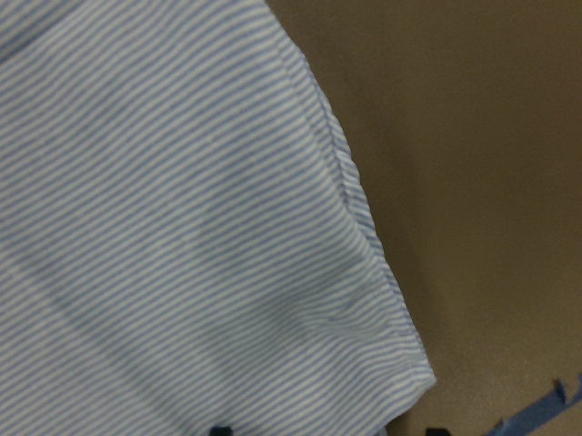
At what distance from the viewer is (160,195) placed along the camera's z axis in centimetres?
12.4

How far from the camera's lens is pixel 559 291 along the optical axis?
157 millimetres

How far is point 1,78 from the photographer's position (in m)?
0.119

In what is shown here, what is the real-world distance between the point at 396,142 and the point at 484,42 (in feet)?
0.151

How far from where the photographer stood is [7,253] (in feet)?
0.413

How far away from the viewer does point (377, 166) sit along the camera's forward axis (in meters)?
0.144

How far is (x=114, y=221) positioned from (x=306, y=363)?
0.077 m

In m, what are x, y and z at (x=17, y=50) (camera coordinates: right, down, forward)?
(-0.077, -0.047, 0.118)

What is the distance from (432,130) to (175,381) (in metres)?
0.120

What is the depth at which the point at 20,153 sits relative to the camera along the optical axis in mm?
122

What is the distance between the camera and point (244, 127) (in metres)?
0.116

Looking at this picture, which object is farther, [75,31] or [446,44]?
[446,44]

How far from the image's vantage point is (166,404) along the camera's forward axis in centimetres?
13.7

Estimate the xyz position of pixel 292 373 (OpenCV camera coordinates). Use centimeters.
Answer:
(0.0, 5.3, 14.1)

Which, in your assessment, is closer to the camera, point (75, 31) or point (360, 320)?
point (75, 31)

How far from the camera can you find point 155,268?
0.129 metres

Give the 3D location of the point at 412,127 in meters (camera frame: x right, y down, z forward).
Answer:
(0.041, -0.031, 0.145)

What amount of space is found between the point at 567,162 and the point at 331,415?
12.4 cm

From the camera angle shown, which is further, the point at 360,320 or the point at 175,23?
the point at 360,320

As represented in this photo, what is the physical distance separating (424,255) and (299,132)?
0.221 feet

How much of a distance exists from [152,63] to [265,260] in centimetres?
6.4
